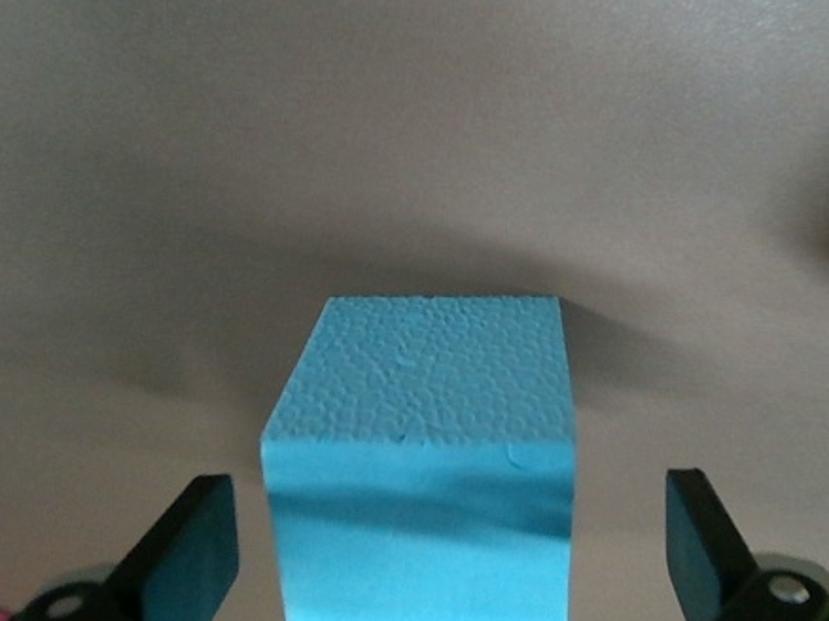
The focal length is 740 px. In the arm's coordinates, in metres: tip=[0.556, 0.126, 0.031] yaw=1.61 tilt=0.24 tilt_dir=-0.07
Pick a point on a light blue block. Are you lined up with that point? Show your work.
Light blue block: at (417, 445)
Where the gripper would land: (452, 479)
Gap right in the image ≈ -0.003 m
Gap up in the image ≈ 0.028 m
Image right, in the arm's axes = (cos(yaw), sin(yaw)) = (cos(1.61), sin(1.61)) = (-0.039, 0.999)
Image up, in the arm's axes = (-sin(yaw), cos(yaw)) = (-0.999, -0.039)
Move = gap right × image right + gap up × image up = -0.003 × (-0.039, 0.999) + 0.028 × (-0.999, -0.039) = (-0.028, -0.004) m
Goal = tip + move = (0.556, 0.126) + (-0.028, -0.004) = (0.528, 0.122) m
Length of the move = √((-0.028)² + (-0.004)²) = 0.028 m
Lined up (within 0.02 m)? 0.028 ≥ 0.02, so no
